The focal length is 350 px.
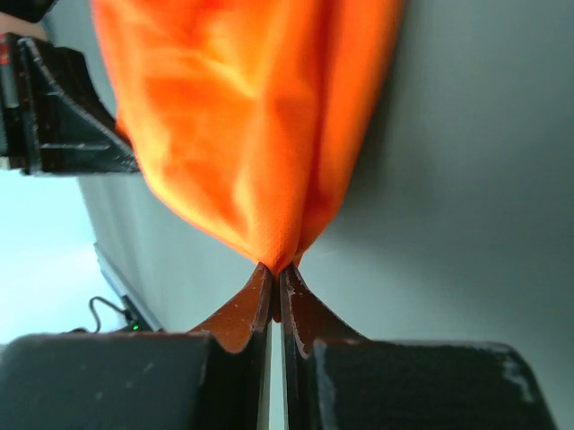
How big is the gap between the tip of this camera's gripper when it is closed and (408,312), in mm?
59

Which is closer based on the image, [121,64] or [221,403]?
[221,403]

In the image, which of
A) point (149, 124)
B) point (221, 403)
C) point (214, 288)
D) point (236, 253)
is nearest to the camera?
point (221, 403)

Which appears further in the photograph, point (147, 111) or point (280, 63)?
point (147, 111)

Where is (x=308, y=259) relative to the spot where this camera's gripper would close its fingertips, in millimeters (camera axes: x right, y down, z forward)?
(16, 2, 42)

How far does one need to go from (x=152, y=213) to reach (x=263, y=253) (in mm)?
289

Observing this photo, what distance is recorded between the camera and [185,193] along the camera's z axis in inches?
6.25

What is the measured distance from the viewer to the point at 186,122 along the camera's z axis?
0.17 m

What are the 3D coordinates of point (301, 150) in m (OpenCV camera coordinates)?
(0.005, -0.025, 0.127)

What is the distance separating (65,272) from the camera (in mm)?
812

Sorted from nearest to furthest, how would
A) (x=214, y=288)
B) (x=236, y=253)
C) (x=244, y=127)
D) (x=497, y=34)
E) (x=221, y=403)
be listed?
1. (x=221, y=403)
2. (x=497, y=34)
3. (x=244, y=127)
4. (x=236, y=253)
5. (x=214, y=288)

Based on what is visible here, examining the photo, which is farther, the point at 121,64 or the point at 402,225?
the point at 121,64

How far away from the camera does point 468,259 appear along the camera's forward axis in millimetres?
121

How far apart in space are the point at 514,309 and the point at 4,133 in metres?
0.32

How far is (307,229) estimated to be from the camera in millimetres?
137

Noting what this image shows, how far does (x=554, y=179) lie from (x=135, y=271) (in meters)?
0.57

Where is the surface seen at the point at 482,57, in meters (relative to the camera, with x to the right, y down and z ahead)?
(0.055, -0.045, 0.097)

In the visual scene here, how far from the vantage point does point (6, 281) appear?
2.425ft

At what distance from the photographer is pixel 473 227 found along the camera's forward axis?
4.57 inches

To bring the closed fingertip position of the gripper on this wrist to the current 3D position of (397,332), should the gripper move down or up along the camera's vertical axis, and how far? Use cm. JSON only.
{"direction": "down", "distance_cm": 3.2}

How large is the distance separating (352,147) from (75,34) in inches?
15.75

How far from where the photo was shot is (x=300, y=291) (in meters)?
0.10

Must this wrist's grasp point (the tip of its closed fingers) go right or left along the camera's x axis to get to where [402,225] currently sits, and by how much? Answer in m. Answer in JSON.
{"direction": "right", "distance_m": 0.049}

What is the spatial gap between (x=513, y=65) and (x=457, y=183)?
1.46 inches

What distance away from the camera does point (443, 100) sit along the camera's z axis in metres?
0.11

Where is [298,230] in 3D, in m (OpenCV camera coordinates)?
(0.004, 0.005, 0.130)
